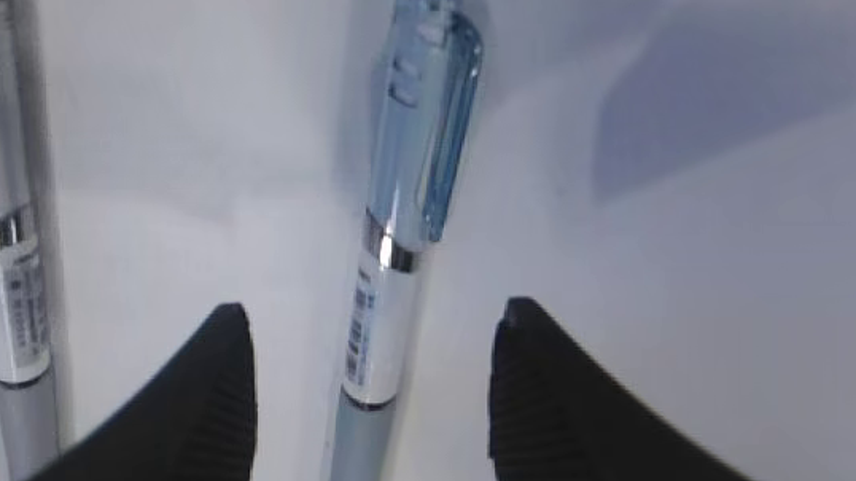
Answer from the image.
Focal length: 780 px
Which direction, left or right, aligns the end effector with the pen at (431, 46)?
Right, that's it.
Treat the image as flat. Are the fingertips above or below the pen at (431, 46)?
The fingertips appear below the pen at (431, 46) in the image.
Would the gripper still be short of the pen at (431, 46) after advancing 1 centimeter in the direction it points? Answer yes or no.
Yes.
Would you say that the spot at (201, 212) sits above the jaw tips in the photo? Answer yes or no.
Yes.
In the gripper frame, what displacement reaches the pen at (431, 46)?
Move the gripper 0.4 inches right, 1.5 inches up and 0.9 inches forward.
